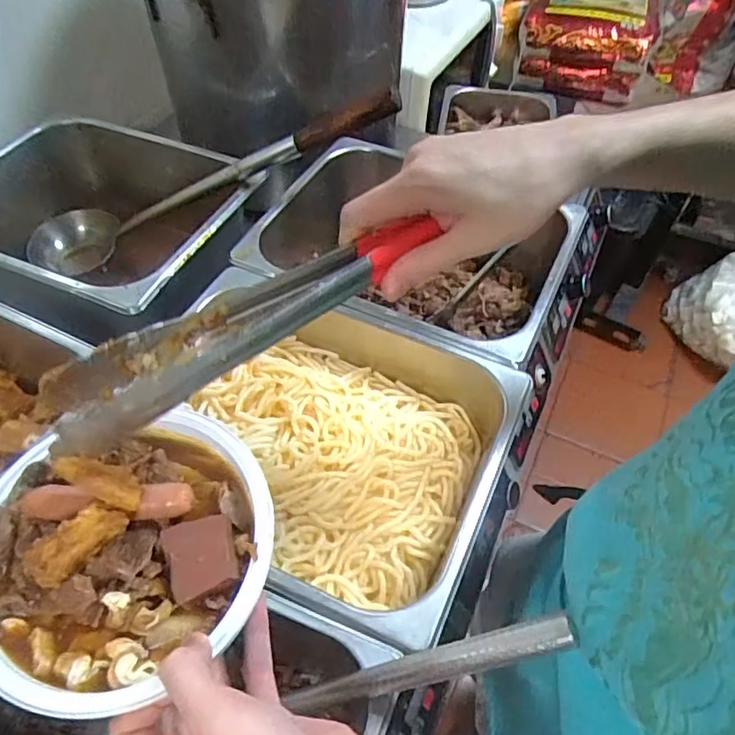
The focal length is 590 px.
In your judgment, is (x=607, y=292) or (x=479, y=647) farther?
(x=607, y=292)

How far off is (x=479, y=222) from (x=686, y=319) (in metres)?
1.829

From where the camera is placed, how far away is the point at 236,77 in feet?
2.716

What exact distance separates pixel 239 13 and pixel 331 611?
708 mm

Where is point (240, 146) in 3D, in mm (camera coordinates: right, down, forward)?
(-194, -337, 897)

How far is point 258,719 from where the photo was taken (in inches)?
10.26

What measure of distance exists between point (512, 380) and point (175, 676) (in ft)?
1.197

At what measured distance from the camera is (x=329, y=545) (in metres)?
0.483

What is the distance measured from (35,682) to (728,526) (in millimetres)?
341

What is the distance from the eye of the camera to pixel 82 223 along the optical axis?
822 millimetres

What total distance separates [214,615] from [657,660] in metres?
0.224

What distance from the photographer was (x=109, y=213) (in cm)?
83.8

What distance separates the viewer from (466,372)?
60.3 cm

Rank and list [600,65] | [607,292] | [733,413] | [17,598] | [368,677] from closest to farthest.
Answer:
[733,413], [17,598], [368,677], [600,65], [607,292]

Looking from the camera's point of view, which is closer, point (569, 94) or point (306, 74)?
point (306, 74)

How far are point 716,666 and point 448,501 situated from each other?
0.936ft

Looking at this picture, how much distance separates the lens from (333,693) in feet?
1.218

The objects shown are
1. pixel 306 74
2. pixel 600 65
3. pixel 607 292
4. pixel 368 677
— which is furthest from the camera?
pixel 607 292

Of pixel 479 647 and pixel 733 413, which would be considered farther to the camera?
pixel 479 647

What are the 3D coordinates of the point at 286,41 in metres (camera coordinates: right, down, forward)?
(-0.109, -0.439, 0.794)

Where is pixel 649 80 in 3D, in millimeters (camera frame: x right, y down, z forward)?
(893, -909, 1864)

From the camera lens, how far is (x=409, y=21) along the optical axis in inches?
48.44

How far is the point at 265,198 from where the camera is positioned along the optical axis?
2.885 feet
